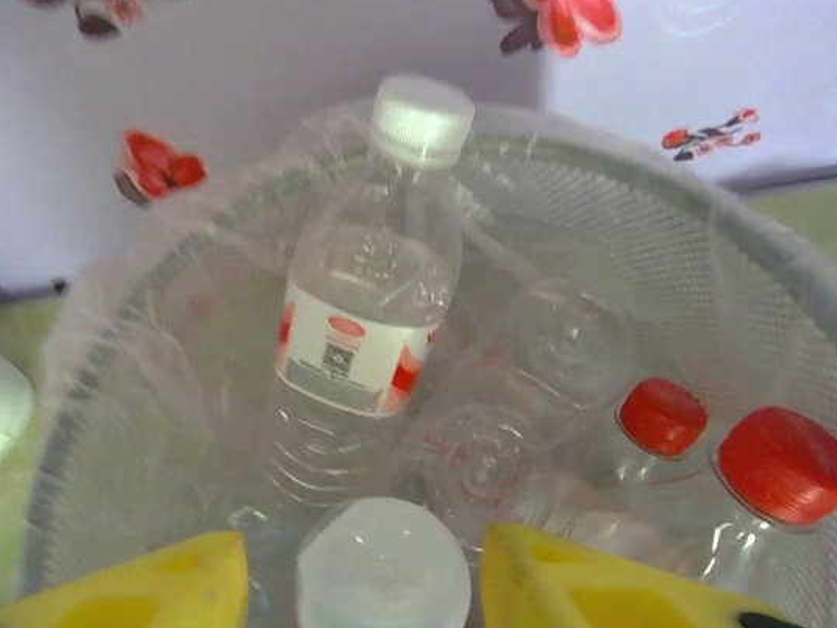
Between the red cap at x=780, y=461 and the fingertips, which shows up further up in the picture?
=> The red cap at x=780, y=461.
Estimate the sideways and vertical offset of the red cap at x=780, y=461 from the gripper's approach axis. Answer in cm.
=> Right 11.0cm and down 2.8cm.
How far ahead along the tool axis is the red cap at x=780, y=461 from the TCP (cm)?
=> 5.9cm.
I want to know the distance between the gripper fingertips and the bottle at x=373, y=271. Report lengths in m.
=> 0.141m.
